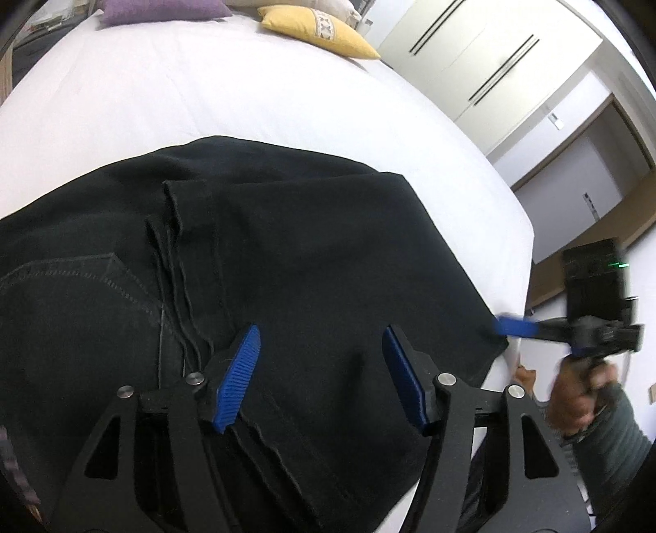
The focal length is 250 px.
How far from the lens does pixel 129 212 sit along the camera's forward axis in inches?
5.09

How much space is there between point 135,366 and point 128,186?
122mm

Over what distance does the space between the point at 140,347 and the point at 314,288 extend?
111 millimetres

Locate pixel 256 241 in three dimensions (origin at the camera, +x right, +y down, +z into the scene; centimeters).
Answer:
(-4.1, -2.0, 15.5)

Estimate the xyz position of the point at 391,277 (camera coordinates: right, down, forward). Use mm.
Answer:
(54, 3, 197)

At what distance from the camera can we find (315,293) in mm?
163

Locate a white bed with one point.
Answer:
(163,94)

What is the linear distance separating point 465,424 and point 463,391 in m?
0.02

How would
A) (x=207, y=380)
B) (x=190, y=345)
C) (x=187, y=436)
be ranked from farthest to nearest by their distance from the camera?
(x=190, y=345) → (x=207, y=380) → (x=187, y=436)

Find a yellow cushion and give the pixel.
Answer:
(320, 30)

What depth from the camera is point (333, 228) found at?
0.19 metres

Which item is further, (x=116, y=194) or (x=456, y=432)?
(x=116, y=194)

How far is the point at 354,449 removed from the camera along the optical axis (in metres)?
0.12

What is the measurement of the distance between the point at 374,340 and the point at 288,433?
0.08 m

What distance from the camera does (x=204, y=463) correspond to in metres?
0.04

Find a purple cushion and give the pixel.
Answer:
(160, 10)

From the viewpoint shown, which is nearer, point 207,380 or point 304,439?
point 207,380

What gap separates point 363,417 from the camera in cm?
13.6

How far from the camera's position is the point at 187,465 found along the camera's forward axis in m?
0.04

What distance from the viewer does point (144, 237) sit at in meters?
0.13
